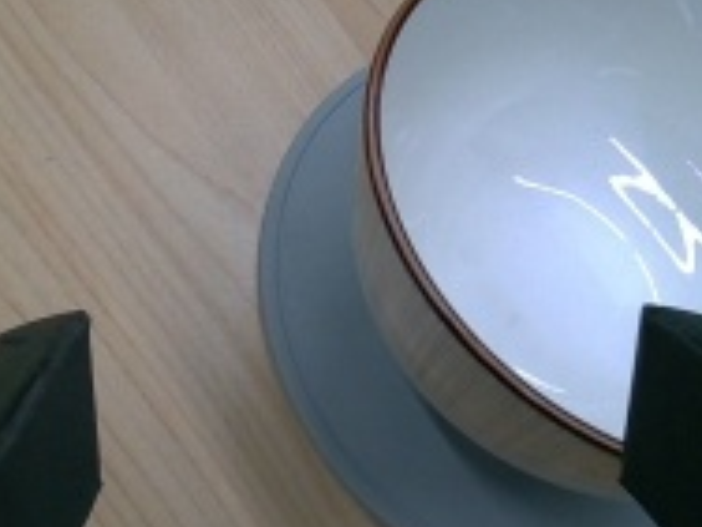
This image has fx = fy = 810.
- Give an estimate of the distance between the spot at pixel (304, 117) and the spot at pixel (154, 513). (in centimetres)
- approx 11.1 centimetres
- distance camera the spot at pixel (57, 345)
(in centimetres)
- The camera is 8.6 centimetres from the spot at pixel (57, 345).
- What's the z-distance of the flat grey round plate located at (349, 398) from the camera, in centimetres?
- I'd estimate 18.6 centimetres.
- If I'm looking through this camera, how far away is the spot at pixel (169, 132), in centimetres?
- That's 21.1 centimetres.
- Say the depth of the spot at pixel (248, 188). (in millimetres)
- Looks like 209 millimetres.
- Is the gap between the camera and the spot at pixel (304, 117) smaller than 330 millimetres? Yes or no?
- Yes
